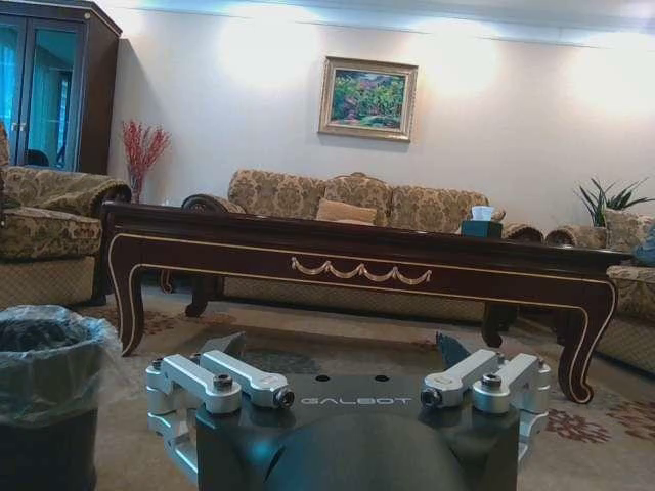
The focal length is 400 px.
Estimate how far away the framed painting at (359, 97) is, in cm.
344.4
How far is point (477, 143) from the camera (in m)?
3.393
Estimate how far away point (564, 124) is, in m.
3.369
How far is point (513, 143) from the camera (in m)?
3.383
